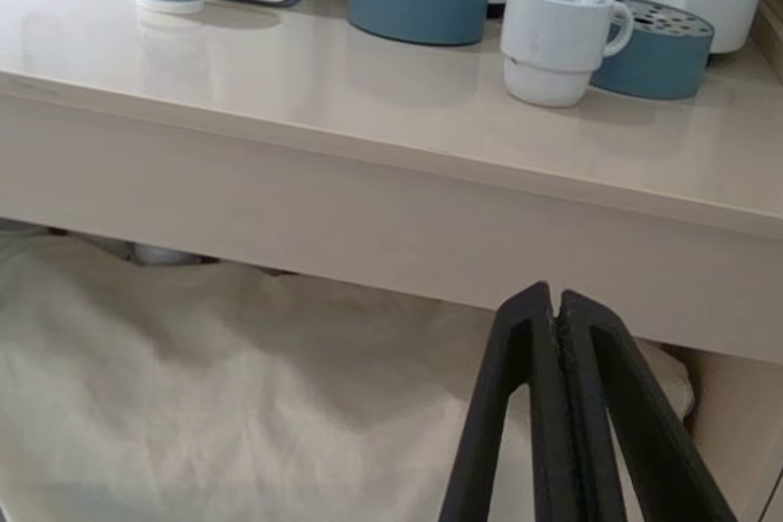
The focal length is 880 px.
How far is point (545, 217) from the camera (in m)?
0.544
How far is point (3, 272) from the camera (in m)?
0.872
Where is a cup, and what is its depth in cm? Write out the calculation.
Location: (560, 40)
Opposite edges: (502, 33), (611, 55)
Size in the image = sqrt((611 - 502)**2 + (55 - 33)**2) = 111 px
Actual size ~ 7.9 cm
Distance = focal length * actual size / size in the image = 880 * 7.9 / 111 = 62.6 cm
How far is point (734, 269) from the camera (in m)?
0.549
